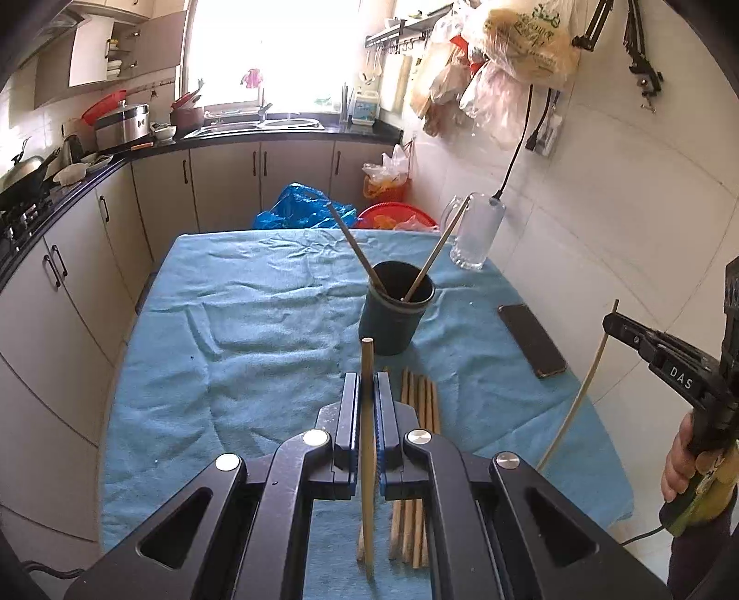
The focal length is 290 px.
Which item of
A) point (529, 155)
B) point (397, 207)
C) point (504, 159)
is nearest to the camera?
point (529, 155)

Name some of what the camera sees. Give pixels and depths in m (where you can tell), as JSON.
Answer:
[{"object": "blue towel", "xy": [259, 323], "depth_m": 0.382}, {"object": "dark cup", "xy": [395, 314], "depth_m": 0.328}, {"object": "wooden chopstick", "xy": [368, 443]}]

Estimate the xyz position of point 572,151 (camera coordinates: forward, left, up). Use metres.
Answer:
(0.468, -0.467, 0.347)

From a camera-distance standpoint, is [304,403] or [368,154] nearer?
[304,403]

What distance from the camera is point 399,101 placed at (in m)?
1.262

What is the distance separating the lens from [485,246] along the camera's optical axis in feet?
1.857

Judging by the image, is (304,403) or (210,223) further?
(210,223)

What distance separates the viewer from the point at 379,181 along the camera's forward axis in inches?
48.03

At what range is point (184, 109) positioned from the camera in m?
1.104

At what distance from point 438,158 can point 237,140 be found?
934 mm

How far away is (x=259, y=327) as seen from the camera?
37.7cm

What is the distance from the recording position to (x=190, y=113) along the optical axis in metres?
1.145

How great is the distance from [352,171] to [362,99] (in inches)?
23.32

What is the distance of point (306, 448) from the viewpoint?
0.218 ft

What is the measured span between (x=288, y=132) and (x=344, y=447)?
1.436 m

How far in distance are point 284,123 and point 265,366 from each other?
58.79 inches

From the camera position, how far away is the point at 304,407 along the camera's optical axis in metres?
0.303

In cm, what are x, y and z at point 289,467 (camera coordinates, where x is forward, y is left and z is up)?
(5.9, 2.0, -4.1)
